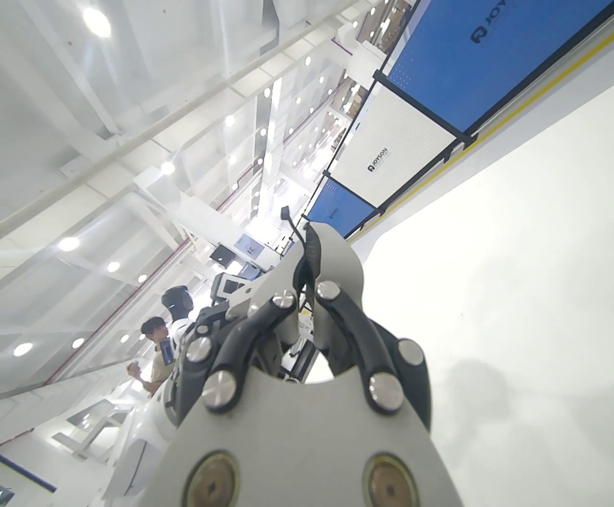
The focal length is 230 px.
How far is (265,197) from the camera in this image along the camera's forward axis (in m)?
7.796

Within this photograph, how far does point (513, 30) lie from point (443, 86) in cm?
47.2

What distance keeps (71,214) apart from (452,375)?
21.527ft

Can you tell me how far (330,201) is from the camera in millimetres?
3487

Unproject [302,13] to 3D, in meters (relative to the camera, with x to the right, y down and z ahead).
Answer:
(-0.251, -7.324, 6.778)

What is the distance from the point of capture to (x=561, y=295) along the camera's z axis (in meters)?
0.184

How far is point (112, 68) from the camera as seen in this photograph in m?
4.104

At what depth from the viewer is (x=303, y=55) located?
688.4 cm

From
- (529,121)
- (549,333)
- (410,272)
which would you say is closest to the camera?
(549,333)

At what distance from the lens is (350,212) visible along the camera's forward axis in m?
3.428

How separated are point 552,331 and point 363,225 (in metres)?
3.439

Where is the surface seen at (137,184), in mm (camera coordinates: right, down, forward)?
(-3929, -1371, 4855)

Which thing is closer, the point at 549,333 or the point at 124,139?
the point at 549,333

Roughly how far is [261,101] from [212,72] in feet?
5.362

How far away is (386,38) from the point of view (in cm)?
807.3

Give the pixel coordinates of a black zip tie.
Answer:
(285, 212)

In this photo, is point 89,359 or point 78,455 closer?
point 78,455

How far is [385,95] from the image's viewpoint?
6.869 ft
